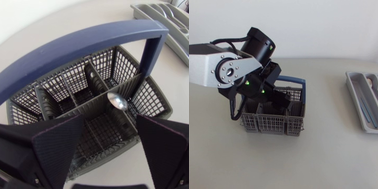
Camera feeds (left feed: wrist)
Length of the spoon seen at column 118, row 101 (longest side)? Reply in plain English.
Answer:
That's around 0.035 meters.
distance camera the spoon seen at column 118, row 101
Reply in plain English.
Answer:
Roughly 0.158 meters from the viewpoint.
